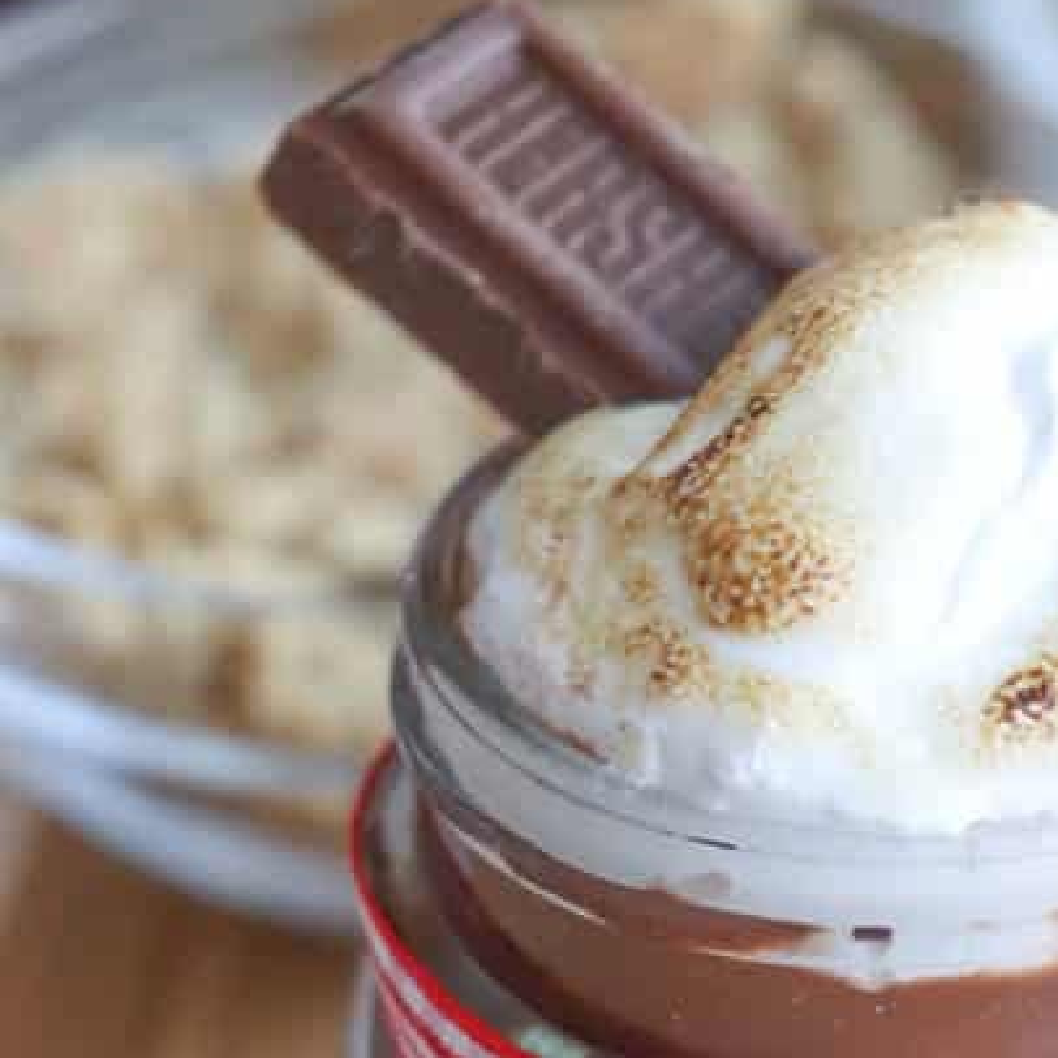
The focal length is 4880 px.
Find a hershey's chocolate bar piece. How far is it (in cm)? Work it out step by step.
Position in the image: (530, 222)
Endpoints: (300, 118), (749, 321)
Size in pixels = √((749 − 300)² + (321 − 118)²) = 493 px
Physical size ≈ 3.3 cm
Depth = focal length × physical size ÷ size in pixels = 4880 × 3.3 ÷ 493 = 32.7 cm
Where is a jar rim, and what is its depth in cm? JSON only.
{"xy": [793, 850], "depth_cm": 29.2}
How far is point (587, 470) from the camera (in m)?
0.311
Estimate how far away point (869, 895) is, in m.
0.292
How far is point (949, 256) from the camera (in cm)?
31.1
